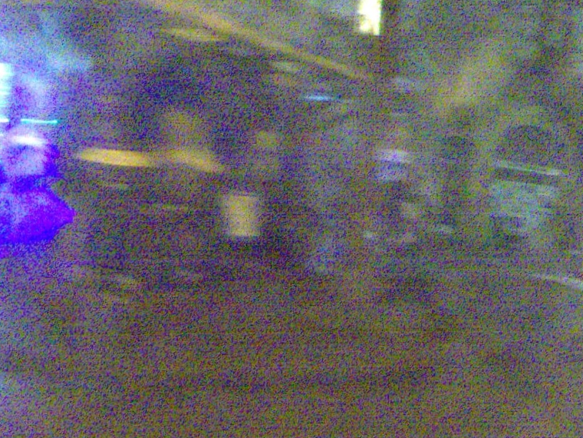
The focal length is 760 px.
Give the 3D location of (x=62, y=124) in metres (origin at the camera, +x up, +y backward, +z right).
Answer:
(0.92, -8.17, -2.20)

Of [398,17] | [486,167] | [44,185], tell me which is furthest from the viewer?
[486,167]

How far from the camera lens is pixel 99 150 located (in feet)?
25.3

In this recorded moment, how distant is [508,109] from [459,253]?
7647 mm

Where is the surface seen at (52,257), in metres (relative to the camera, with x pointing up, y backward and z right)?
(-0.36, -8.29, -2.31)

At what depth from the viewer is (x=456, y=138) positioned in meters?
23.4

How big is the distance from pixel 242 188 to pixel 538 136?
1986cm

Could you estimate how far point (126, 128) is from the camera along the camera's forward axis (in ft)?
28.4

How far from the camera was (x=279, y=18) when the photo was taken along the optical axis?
20309mm

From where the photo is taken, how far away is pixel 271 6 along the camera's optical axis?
20.0 m

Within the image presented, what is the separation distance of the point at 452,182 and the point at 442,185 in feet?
1.39

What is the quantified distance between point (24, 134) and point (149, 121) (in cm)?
120

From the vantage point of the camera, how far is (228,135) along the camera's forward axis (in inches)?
388

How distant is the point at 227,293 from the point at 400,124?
956 centimetres

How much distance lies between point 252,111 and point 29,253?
10.3 feet

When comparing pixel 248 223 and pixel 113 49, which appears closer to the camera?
pixel 113 49

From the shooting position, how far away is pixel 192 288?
27.0 ft

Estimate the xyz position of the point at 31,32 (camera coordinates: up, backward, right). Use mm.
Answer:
(1861, -8557, -2608)

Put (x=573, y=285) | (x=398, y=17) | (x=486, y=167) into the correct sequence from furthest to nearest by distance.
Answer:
(x=486, y=167) → (x=573, y=285) → (x=398, y=17)

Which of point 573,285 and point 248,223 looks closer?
point 248,223

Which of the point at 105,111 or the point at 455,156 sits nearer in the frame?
the point at 105,111

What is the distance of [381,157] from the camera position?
786 centimetres

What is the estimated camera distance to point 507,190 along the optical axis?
23957 millimetres
